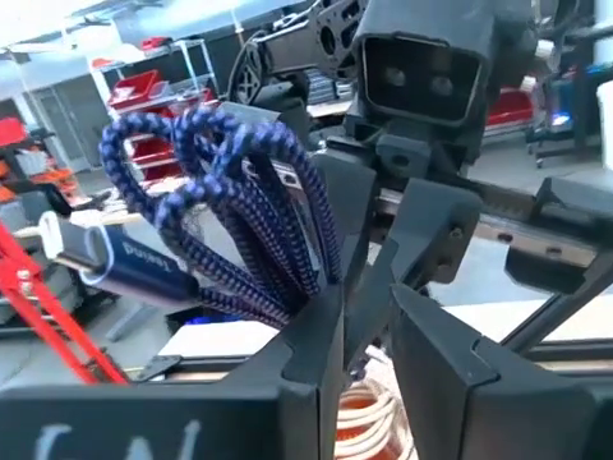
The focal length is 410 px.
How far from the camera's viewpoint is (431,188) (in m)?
0.154

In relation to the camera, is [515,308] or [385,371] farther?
[515,308]

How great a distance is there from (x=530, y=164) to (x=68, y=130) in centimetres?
455.1

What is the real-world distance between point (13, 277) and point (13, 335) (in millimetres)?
3195

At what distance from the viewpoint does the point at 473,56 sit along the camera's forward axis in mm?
139

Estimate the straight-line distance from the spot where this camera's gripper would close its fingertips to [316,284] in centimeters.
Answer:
1.5

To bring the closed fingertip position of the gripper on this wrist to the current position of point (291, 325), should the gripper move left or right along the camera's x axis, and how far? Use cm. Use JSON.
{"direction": "left", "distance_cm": 1.9}

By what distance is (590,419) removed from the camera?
0.034 meters

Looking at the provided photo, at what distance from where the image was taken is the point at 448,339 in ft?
0.234

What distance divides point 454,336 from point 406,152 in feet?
0.354

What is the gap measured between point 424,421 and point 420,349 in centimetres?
1.4

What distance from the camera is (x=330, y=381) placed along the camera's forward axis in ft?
0.238

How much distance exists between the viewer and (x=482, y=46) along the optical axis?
134mm

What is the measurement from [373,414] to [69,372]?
8.459 ft

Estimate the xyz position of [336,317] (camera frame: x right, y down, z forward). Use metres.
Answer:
(0.006, 0.018, 0.085)

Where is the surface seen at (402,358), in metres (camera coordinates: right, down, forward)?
(0.021, 0.028, 0.089)

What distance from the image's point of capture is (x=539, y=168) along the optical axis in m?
3.368

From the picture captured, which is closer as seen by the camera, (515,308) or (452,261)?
(452,261)

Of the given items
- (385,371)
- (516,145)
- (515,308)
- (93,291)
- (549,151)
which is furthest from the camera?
(516,145)

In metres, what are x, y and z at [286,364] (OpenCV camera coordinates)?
(-0.003, 0.021, 0.065)

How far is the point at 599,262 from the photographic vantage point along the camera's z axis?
6.25 inches

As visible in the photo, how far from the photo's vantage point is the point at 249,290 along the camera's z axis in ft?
0.346

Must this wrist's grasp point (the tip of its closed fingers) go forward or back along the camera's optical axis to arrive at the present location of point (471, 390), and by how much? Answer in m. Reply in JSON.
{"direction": "back", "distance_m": 0.052}

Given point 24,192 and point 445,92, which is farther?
point 24,192

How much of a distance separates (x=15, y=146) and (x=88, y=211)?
2.014 ft

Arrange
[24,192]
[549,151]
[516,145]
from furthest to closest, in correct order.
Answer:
1. [516,145]
2. [549,151]
3. [24,192]

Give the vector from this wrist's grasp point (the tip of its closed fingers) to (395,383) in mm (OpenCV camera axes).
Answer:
(67, 124, 272)
